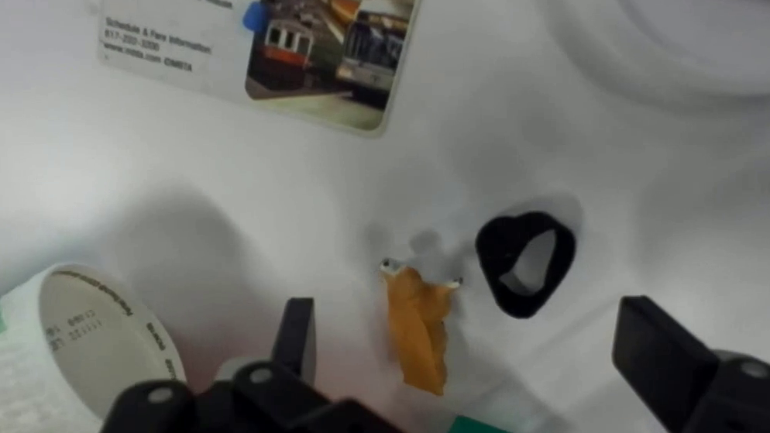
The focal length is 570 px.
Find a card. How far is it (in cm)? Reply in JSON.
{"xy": [311, 68], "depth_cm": 16.5}
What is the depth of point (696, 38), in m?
0.159
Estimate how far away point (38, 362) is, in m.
0.139
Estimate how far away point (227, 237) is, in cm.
18.5
